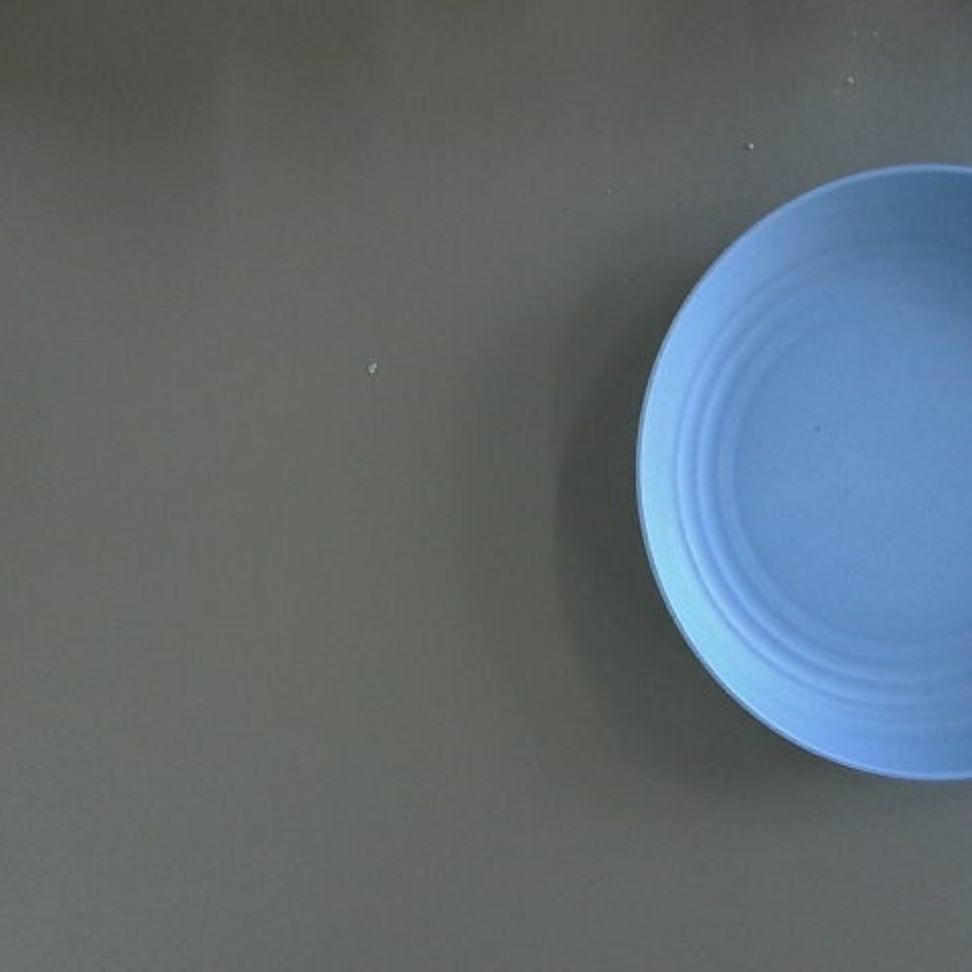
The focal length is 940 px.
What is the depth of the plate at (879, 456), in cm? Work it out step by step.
Real span: about 22.1 cm
Edge pixels: (881, 171), (881, 772)
Span in the image = 772 - 171 = 601 px
Distance from the camera = focal length * real span / span in the image = 940 * 22.1 / 601 = 34.6 cm
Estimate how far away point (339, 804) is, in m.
0.354
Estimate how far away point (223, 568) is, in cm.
35.2
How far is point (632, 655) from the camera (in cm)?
36.3
